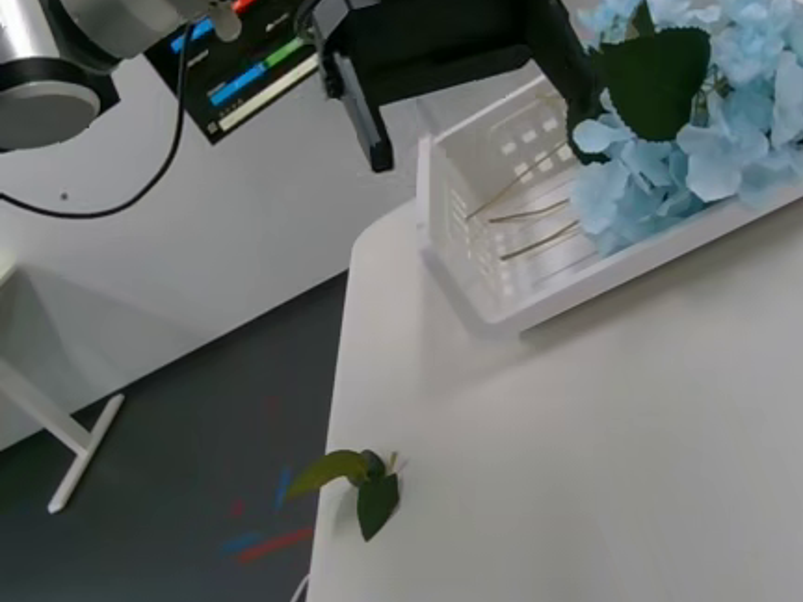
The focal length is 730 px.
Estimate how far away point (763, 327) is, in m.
0.50
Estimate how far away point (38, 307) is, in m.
2.85
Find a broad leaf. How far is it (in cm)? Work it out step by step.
Location: (655, 88)
Endpoints: (612, 97), (704, 77)
Size in pixels = √((704 - 612)² + (97 - 77)²) = 94 px
Actual size ≈ 6.3 cm
Distance from the camera = focal length × actual size / size in pixels = 730 × 6.3 / 94 = 48.9 cm
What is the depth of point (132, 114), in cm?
242.2
